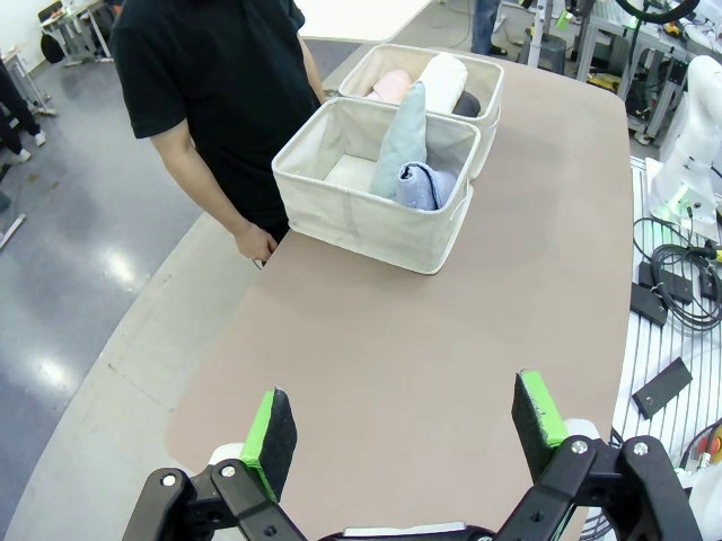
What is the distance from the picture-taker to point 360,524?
1.455 ft

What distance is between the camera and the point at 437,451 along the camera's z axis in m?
0.490

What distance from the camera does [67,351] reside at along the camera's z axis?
1.601m

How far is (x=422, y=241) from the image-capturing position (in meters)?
0.568

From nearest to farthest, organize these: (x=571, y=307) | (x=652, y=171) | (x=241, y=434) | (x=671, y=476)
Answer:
1. (x=671, y=476)
2. (x=241, y=434)
3. (x=571, y=307)
4. (x=652, y=171)

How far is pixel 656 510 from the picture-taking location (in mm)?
59

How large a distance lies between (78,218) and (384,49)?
2.215m

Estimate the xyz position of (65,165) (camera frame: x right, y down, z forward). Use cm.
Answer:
(-220.2, -82.2, 243.5)

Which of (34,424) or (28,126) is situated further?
(28,126)

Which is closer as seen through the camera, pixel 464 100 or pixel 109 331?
pixel 464 100

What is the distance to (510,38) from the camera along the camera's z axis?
308.5 centimetres

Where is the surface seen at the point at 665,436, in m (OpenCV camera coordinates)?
(0.566, 0.301, 0.563)

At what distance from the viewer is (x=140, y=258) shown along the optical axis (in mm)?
1856

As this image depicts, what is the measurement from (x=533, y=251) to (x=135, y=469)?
1.544 m

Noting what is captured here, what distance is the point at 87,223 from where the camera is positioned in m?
2.050

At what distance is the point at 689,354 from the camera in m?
0.641

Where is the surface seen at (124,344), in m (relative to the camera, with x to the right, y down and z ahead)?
(-1.043, 0.310, 1.595)

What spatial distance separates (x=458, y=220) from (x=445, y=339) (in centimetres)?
20.8

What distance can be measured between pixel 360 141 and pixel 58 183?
2709 mm

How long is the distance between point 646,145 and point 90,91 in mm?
4658

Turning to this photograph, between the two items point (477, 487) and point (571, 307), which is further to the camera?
point (571, 307)

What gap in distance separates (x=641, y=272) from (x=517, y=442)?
1.771ft

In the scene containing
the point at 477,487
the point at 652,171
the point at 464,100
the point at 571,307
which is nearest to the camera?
the point at 477,487
